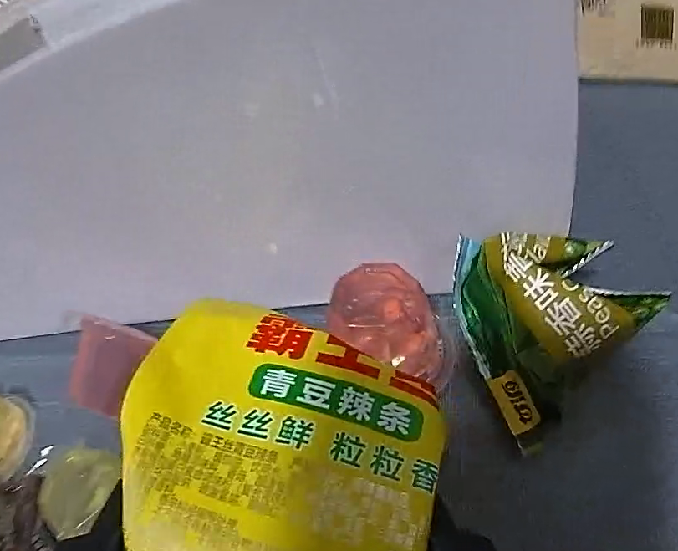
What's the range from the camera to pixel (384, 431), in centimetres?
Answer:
The z-distance from the camera to pixel (384, 431) is 10.1 cm.
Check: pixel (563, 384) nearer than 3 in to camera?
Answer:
no
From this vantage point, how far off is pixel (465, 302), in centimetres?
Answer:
In this image, the depth of pixel (465, 302) is roughly 15.8 cm.
